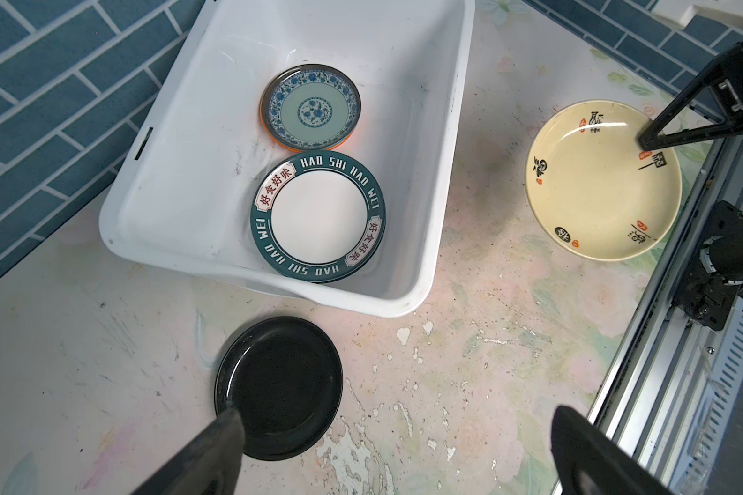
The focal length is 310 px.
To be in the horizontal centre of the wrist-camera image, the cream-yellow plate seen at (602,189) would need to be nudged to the left.
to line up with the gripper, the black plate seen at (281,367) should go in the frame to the right.
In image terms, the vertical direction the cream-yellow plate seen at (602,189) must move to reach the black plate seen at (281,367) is down.
